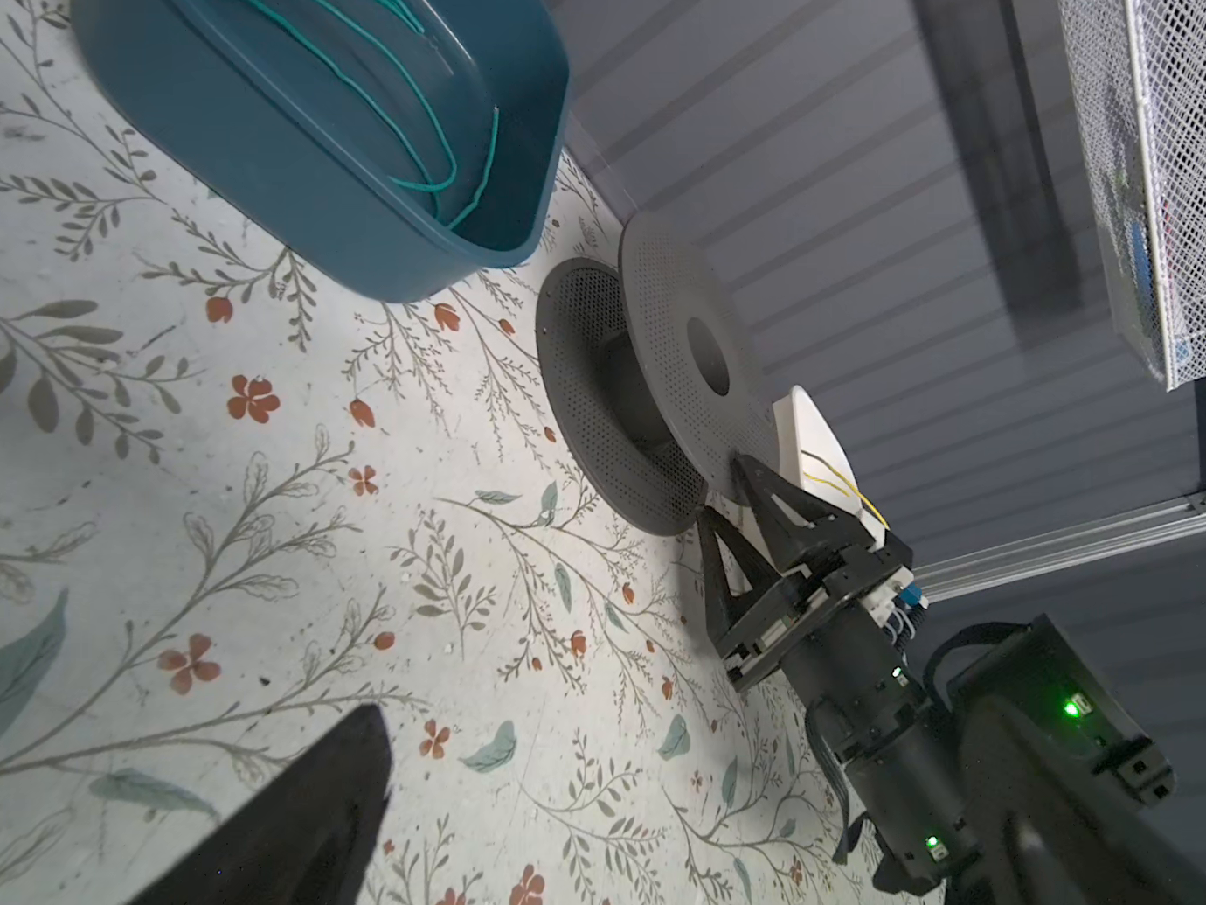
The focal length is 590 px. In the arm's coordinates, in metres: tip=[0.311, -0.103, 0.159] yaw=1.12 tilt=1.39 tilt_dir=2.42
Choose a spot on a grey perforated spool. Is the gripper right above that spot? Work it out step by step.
Grey perforated spool: pixel (651, 483)
Going straight down, the gripper lands at: (202, 857)
Error right in the picture ≈ 0.175 m
Error up in the picture ≈ 0.216 m
Picture right, in the arm's axes = (cos(yaw), sin(yaw)) = (cos(1.12), sin(1.12)) = (0.436, 0.900)
Picture up, in the arm's axes = (-sin(yaw), cos(yaw)) = (-0.900, 0.436)
Move = error right · picture right + error up · picture up = 0.175 · (0.436, 0.900) + 0.216 · (-0.900, 0.436) = (-0.118, 0.252) m
Goal = tip + move = (0.311, -0.103) + (-0.118, 0.252) = (0.193, 0.149) m
Length of the move = √((-0.118)² + 0.252²) = 0.278 m
Lined up (within 0.02 m)? 0.278 ≥ 0.02, so no
